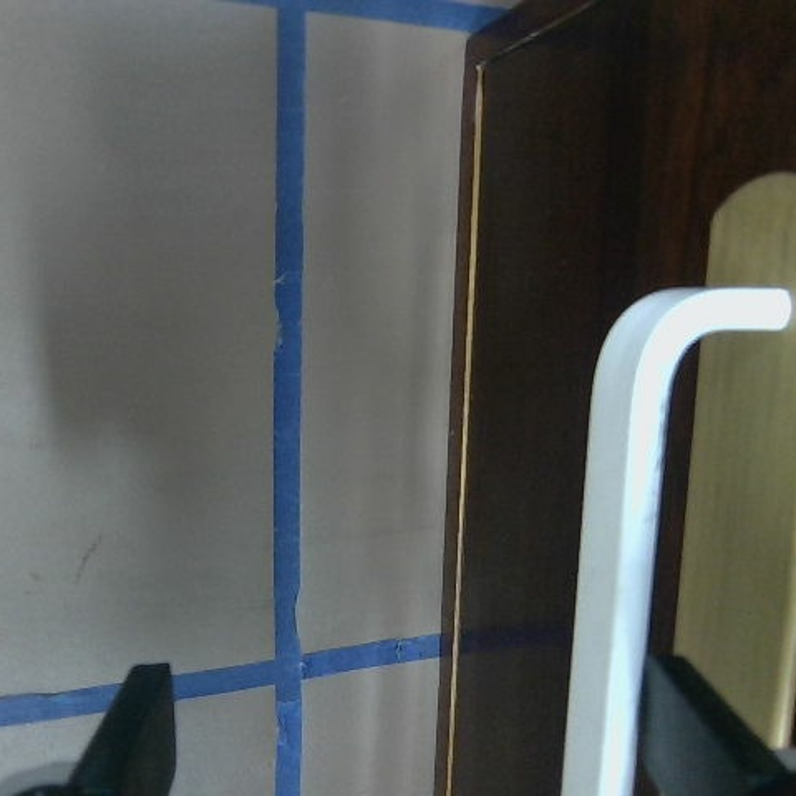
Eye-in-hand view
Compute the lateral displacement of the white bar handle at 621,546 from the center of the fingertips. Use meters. right by 0.037
